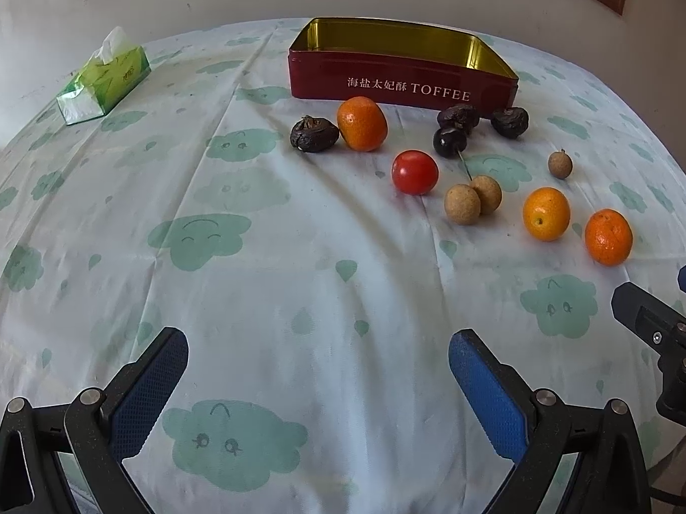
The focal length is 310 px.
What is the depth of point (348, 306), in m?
0.154
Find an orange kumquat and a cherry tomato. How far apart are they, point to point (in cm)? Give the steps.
Orange kumquat: pixel (546, 214), depth ≈ 15.6 cm
Cherry tomato: pixel (414, 172), depth ≈ 18.5 cm
Gap in the image plane ≈ 8.7 cm
Depth gap = 18.5 - 15.6 = 2.9 cm
Distance = sqrt(gap in the image plane^2 + depth gap^2) = sqrt(8.7^2 + 2.9^2) = 9.2 cm
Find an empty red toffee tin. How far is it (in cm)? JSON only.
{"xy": [402, 83], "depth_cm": 26.0}
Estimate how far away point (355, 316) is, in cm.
15.0
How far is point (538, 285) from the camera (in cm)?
15.5
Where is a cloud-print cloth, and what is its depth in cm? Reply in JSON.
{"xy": [216, 251], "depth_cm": 17.9}
